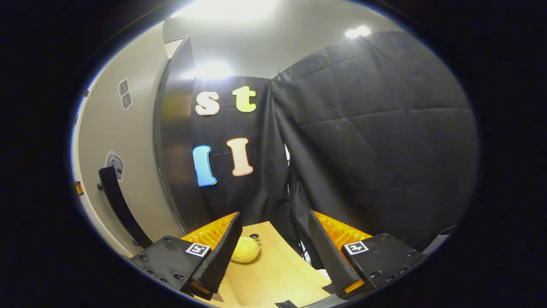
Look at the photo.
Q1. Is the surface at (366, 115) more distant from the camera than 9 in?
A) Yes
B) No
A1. A)

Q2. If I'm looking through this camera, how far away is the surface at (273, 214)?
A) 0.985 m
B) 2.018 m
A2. A)

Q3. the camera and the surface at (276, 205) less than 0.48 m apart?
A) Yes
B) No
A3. B)

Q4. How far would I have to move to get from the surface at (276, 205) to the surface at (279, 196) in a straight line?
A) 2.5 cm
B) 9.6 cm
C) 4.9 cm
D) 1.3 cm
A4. B)

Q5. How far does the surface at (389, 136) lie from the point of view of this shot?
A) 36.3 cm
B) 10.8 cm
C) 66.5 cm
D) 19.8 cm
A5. A)

